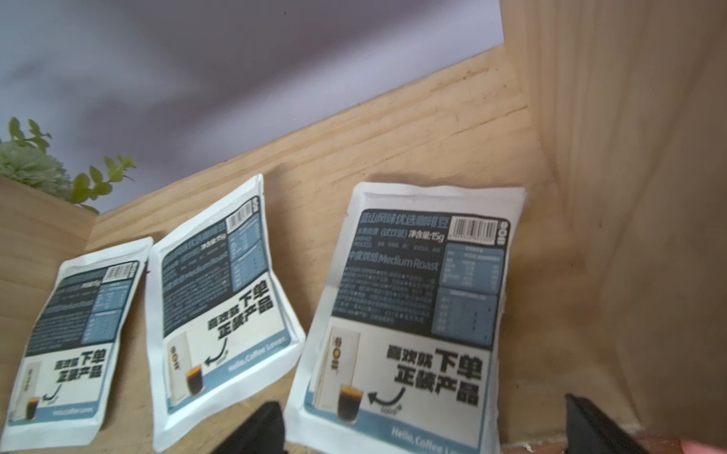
The z-distance from the camera to the point at (654, 29) is 4.9cm.
In the comparison between the point at (99, 79) and the point at (216, 14), the closer to the camera is the point at (216, 14).
The camera sees the point at (269, 79) at a depth of 38.9cm.
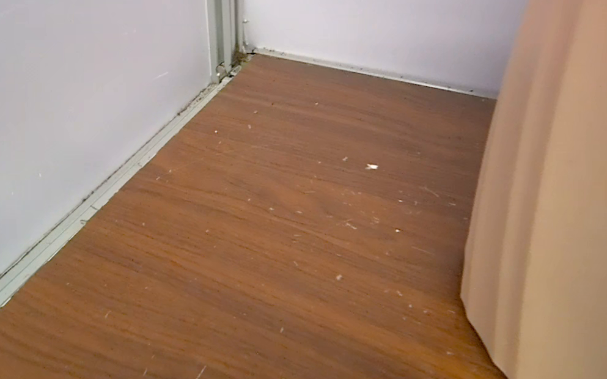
The z-distance from the camera to the point at (289, 5) is 46.8cm.
In the comparison between the point at (459, 79) and the point at (198, 371), the closer to the camera is the point at (198, 371).
The camera sees the point at (116, 343) at a depth of 20.5cm.
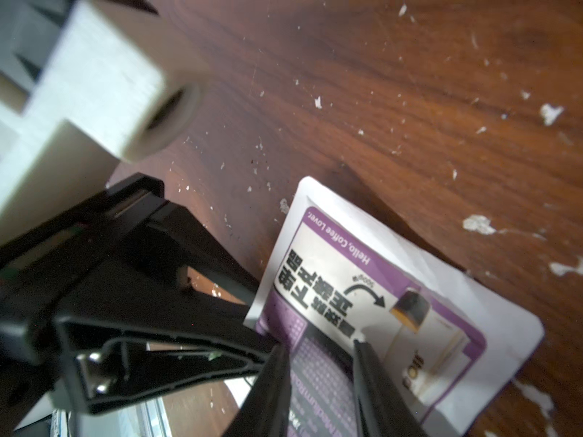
The z-distance from the camera to the purple-blocked coffee bag at (425, 302) is 9.0cm.
In the comparison between the point at (362, 71) and the point at (115, 152), the closer to the camera is the point at (115, 152).
The camera sees the point at (471, 400) at a depth of 7.9cm.
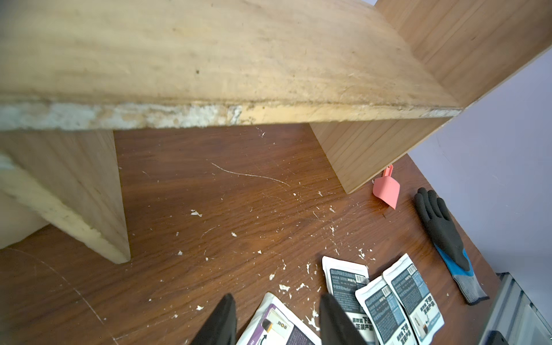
The z-distance from the camera to the point at (174, 302) is 22.0cm.
In the comparison between the purple pouch at (277, 325) and the point at (420, 217), the closer to the camera is the purple pouch at (277, 325).
The camera sees the point at (502, 167) at a depth of 45.6cm.
